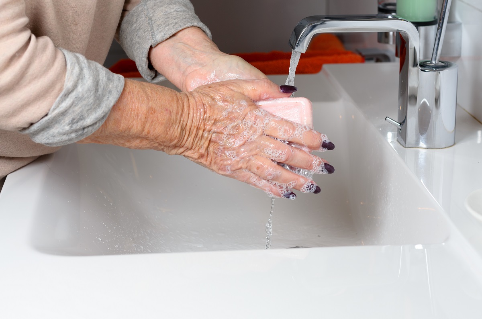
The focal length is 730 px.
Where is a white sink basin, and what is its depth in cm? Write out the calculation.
Location: (233, 208)
Endpoints: (36, 208), (421, 188)
Apparent size = √((421 − 36)² + (208 − 188)²) = 386 px
True size ≈ 48.2 cm
Distance from the camera = focal length × true size ÷ apparent size = 730 × 48.2 ÷ 386 = 91.2 cm
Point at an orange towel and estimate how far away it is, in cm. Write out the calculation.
Location: (278, 58)
Endpoints: (111, 70), (361, 56)
Apparent size = √((361 − 111)² + (70 − 56)²) = 250 px
True size ≈ 41.2 cm
Distance from the camera = focal length × true size ÷ apparent size = 730 × 41.2 ÷ 250 = 120.3 cm
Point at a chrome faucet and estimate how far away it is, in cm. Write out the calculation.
Location: (414, 78)
Endpoints: (313, 16), (454, 125)
Apparent size = √((454 − 313)² + (125 − 16)²) = 178 px
True size ≈ 19.1 cm
Distance from the camera = focal length × true size ÷ apparent size = 730 × 19.1 ÷ 178 = 78.3 cm
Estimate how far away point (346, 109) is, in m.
0.980
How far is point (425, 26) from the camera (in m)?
0.925
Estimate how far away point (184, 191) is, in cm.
98.9
